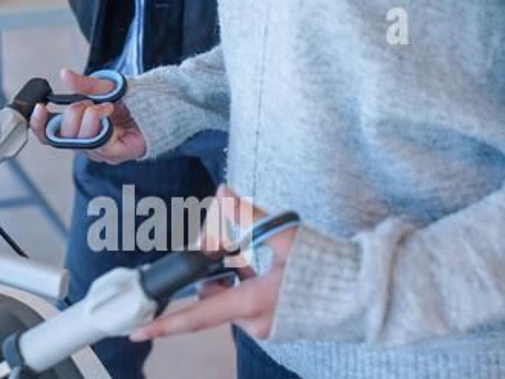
Tell me if the blue scissor-like handle ring seen at (x=104, y=123) would slide into a 0.09 meters opening without touching the sides.
1: Yes
2: No
Answer: 1
